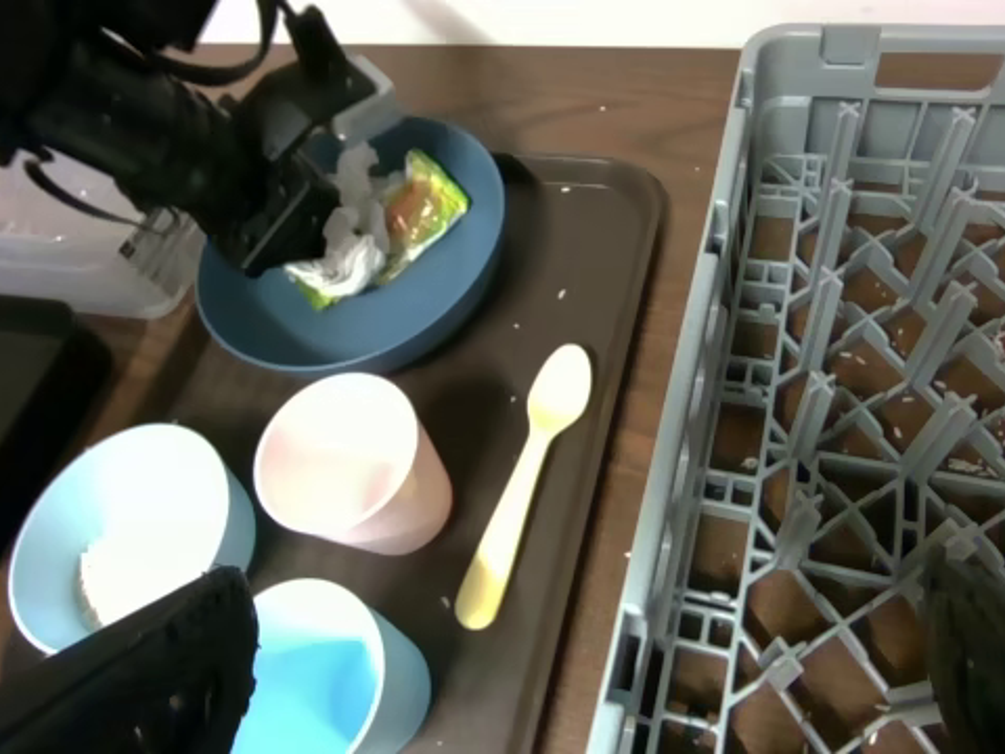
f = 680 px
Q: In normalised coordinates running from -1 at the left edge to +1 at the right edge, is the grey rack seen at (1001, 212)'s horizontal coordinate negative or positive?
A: Positive.
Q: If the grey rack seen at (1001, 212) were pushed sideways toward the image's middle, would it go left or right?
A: Left.
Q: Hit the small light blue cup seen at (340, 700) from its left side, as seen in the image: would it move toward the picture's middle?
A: Yes.
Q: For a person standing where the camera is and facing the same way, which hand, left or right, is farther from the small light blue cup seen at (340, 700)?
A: Right.
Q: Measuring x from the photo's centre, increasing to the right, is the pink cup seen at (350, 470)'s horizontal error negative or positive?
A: Negative.
